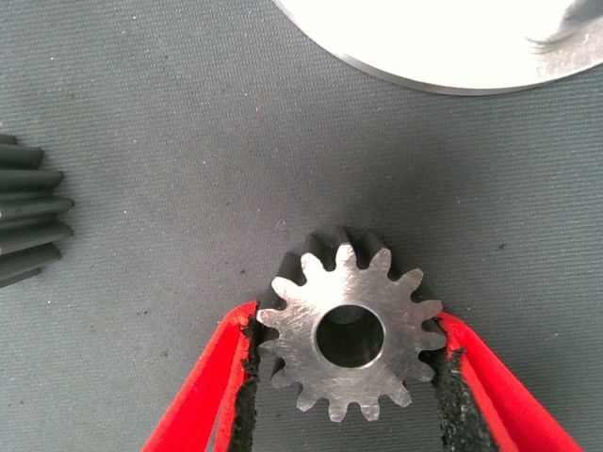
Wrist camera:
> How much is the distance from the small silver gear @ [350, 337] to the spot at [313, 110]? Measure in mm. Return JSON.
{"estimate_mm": 58}
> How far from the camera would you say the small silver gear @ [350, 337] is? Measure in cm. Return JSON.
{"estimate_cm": 8.8}
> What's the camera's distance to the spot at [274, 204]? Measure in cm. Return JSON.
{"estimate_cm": 9.9}
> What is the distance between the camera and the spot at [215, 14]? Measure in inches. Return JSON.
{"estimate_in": 3.6}
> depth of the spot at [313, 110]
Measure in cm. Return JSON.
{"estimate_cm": 9.4}
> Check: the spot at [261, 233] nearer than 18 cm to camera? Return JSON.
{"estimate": true}
